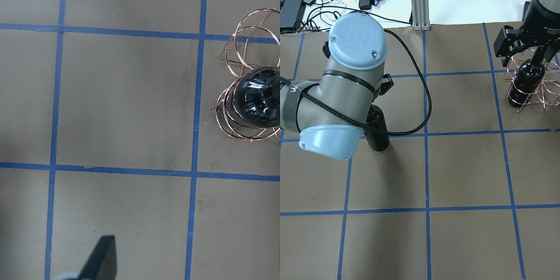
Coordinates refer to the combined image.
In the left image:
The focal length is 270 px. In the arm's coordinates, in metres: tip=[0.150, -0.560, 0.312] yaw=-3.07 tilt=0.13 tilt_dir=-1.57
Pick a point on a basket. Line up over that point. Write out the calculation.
Basket: at (253, 125)
Spot straight below the gripper: (182, 181)
Offset right in the picture ≈ 0.083 m
Offset up in the picture ≈ 0.081 m
Picture right, in the arm's axes = (cos(yaw), sin(yaw)) = (cos(-3.07), sin(-3.07)) = (-0.997, -0.072)
Picture up, in the arm's axes = (-sin(yaw), cos(yaw)) = (0.072, -0.997)
Move = offset right × picture right + offset up × picture up = 0.083 × (-0.997, -0.072) + 0.081 × (0.072, -0.997) = (-0.077, -0.087) m
Goal = tip + move = (0.150, -0.560) + (-0.077, -0.087) = (0.073, -0.647) m
Distance to move = √((-0.077)² + (-0.087)²) = 0.116 m
Lined up before moving (within 0.02 m)? 0.116 ≥ 0.02, so no
